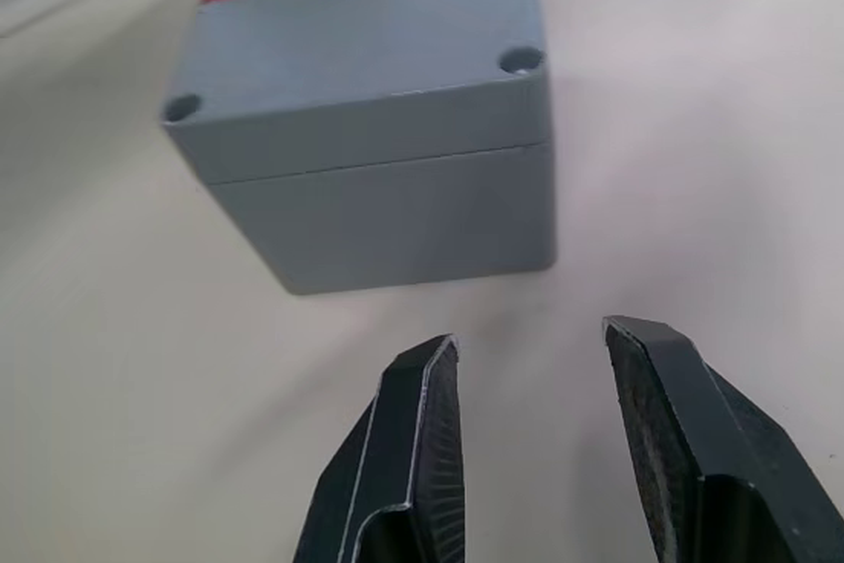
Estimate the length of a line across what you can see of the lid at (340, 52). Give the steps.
True size ~ 6.8 cm
Opposite edges: (181, 64), (541, 38)
Apparent size = sqrt((541 - 181)**2 + (64 - 38)**2) = 361 px
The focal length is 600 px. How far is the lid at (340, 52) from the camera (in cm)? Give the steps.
Distance = focal length * true size / apparent size = 600 * 6.8 / 361 = 11.3 cm
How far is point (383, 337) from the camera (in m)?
0.135
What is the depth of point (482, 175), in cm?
11.9
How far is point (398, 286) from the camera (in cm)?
14.5
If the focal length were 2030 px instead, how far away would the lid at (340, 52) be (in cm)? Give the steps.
Distance = focal length * true size / apparent size = 2030 * 6.8 / 361 = 38.2 cm
